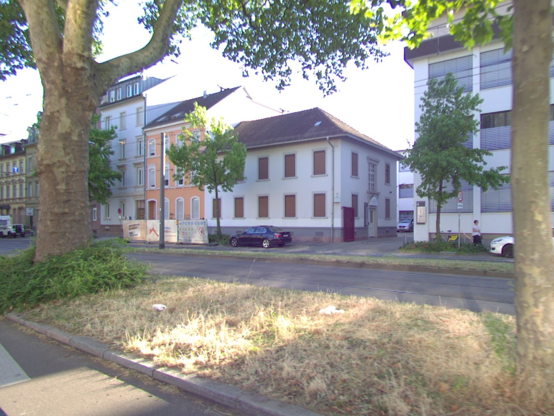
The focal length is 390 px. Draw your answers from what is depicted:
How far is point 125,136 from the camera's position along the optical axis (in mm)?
46624

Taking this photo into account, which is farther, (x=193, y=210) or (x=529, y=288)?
(x=193, y=210)

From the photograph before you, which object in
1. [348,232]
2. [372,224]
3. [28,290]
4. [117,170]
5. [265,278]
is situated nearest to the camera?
[28,290]

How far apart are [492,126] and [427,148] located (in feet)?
32.6

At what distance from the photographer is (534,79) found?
2481 mm

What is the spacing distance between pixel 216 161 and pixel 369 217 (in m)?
13.9

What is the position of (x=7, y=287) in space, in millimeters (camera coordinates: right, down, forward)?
(-4554, 1305, 6961)

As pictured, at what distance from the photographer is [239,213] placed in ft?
116

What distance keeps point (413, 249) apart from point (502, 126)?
9.59 meters

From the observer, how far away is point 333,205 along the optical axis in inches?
1166

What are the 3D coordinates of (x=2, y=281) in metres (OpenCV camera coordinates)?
(-4.95, 1.30, 7.44)

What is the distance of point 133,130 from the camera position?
150 feet

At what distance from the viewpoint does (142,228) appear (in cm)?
3377

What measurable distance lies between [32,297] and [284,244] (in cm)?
1993

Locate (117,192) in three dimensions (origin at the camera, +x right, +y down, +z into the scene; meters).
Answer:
(-18.55, -1.76, 47.34)

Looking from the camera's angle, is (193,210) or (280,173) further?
(193,210)

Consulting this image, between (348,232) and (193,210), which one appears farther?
(193,210)

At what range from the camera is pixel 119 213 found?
40.6m

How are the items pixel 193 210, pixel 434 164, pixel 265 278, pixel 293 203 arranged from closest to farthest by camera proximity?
pixel 265 278, pixel 434 164, pixel 293 203, pixel 193 210

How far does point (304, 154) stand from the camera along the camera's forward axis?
31357 mm

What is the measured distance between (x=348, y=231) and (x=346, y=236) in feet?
1.94

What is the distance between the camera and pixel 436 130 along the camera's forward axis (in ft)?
61.7

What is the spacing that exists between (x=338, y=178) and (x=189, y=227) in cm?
1195
